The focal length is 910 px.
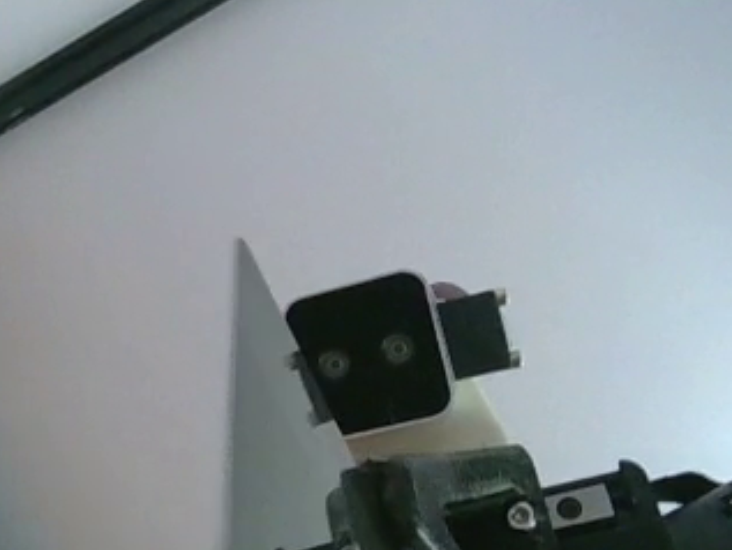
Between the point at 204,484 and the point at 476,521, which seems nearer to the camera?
the point at 476,521

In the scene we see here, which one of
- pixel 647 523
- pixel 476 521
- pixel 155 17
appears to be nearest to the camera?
pixel 476 521

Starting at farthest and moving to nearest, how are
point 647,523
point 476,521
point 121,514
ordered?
1. point 121,514
2. point 647,523
3. point 476,521

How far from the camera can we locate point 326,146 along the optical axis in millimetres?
822

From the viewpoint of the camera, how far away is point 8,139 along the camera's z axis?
2.722 feet

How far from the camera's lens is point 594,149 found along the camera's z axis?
817mm

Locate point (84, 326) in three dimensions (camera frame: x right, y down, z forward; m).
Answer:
(-0.256, 0.047, 0.795)

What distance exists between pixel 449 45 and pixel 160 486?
0.466 metres

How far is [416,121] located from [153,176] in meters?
0.241

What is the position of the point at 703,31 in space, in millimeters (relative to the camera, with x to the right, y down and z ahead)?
(282, -205, 835)

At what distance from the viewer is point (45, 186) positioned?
2.694 feet

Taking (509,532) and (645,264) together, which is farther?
(645,264)

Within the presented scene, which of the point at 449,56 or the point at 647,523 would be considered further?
the point at 449,56

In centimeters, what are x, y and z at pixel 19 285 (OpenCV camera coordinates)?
(-32.0, 0.9, 80.4)

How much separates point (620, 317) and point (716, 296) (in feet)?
0.257

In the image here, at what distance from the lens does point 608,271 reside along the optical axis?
79.7 centimetres

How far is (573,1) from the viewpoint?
0.842 m

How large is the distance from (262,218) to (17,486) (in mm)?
327

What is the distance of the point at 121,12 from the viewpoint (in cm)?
82.0

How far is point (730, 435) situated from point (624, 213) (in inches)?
7.87

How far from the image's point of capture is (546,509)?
0.212 metres

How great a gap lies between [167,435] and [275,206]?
0.739 feet

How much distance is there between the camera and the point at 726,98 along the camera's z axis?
82.3 cm
